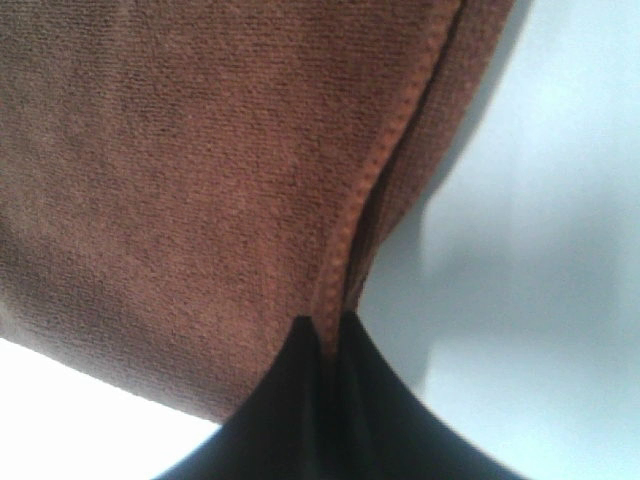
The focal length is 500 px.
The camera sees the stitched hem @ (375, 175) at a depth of 10.1 cm.
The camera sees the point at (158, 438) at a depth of 16.8 cm.
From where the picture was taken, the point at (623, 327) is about 10.0 cm away.
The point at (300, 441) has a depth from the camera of 6.9 cm.
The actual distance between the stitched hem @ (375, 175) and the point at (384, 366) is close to 3.7 cm.
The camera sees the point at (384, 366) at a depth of 9.2 cm.
